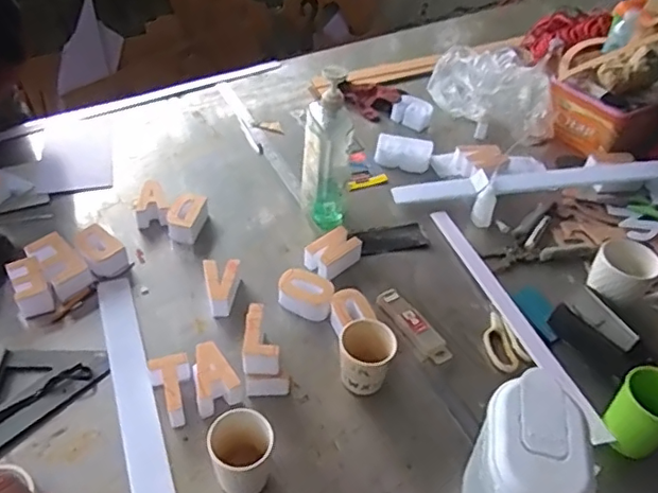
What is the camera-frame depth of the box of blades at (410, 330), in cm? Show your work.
Edge pixels: (384, 291), (445, 362)
Real size across the view ≈ 14.1 cm
Size in pixels = sqrt((445 - 384)^2 + (362 - 291)^2) = 94 px
Focal length ≈ 590 px
Depth = focal length * real size / size in pixels = 590 * 14.1 / 94 = 88.5 cm
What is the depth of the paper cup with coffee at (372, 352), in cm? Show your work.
Edge pixels: (368, 318), (368, 395)
Real size across the view ≈ 10.5 cm
Size in pixels = 395 - 318 = 77 px
Depth = focal length * real size / size in pixels = 590 * 10.5 / 77 = 80.5 cm
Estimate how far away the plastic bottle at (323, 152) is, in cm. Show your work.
Edge pixels: (329, 89), (319, 233)
Real size across the view ≈ 24.6 cm
Size in pixels = sqrt((329 - 319)^2 + (233 - 89)^2) = 144 px
Depth = focal length * real size / size in pixels = 590 * 24.6 / 144 = 100.8 cm
